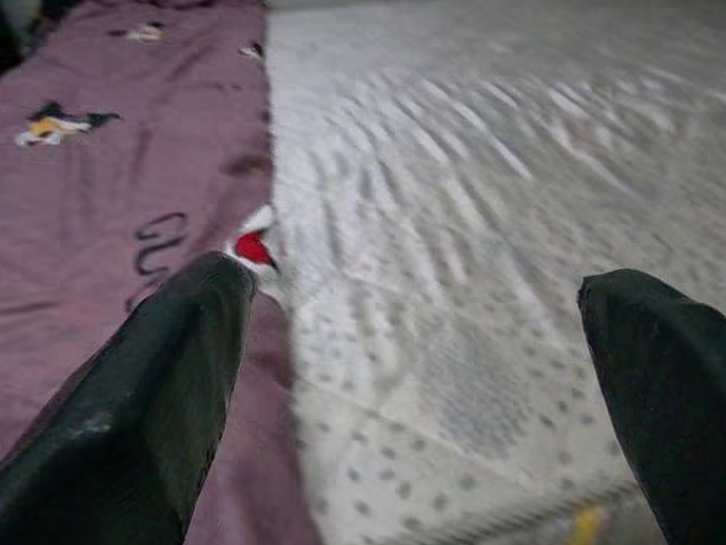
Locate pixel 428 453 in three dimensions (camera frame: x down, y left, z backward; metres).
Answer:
(0.096, -0.035, -0.269)

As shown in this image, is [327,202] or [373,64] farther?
[373,64]

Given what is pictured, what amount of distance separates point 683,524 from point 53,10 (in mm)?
1434

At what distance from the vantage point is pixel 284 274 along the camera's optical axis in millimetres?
403

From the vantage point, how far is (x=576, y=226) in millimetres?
427

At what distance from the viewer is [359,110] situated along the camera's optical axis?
683mm

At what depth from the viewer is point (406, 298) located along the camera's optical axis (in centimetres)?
36.9

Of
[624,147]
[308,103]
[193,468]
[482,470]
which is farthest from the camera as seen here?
[308,103]

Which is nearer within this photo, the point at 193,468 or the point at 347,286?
the point at 193,468

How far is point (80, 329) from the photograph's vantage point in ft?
1.071

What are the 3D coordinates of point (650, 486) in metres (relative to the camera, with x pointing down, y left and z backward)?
(0.034, -0.046, -0.079)

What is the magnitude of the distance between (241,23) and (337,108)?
48.5 centimetres

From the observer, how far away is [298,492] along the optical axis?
0.784ft

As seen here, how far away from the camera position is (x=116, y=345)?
0.067 m

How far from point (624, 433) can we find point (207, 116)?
64.1cm

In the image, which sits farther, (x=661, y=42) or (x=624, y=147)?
(x=661, y=42)

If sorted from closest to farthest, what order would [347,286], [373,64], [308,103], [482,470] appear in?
[482,470] < [347,286] < [308,103] < [373,64]

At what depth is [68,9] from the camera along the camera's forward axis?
113.2cm

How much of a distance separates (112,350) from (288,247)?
371 millimetres

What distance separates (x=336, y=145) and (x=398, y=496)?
0.437 meters

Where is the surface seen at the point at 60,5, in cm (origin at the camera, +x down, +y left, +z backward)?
(-60.0, 67.8, -112.7)

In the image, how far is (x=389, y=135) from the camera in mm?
606

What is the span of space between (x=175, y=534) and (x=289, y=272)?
1.105 feet
